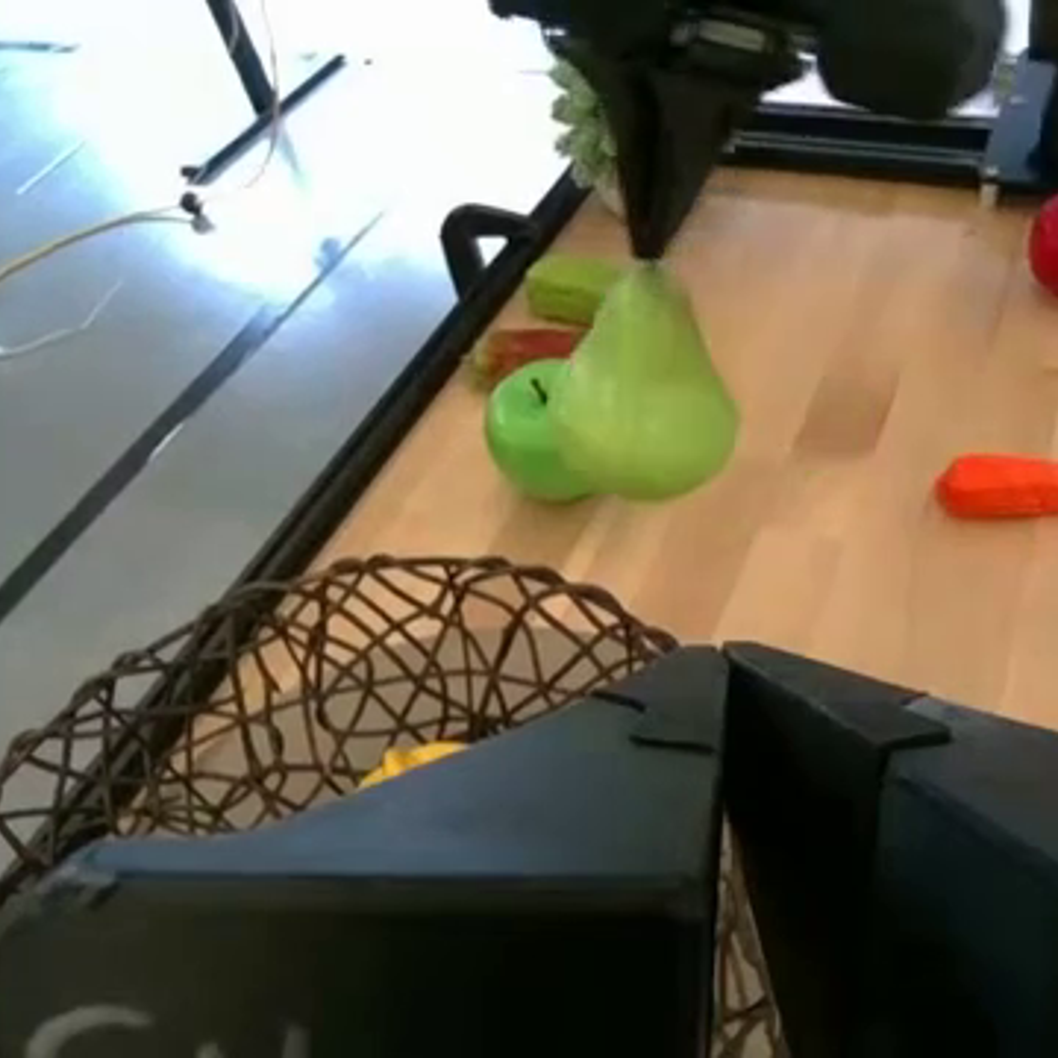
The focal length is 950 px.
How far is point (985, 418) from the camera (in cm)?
59.9
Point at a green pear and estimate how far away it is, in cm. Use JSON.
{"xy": [648, 421], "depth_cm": 37.2}
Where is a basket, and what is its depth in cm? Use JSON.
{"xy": [398, 650], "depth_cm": 48.7}
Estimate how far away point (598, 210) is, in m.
0.824
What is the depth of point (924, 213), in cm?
77.3
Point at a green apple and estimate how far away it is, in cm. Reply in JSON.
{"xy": [521, 442], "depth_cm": 55.2}
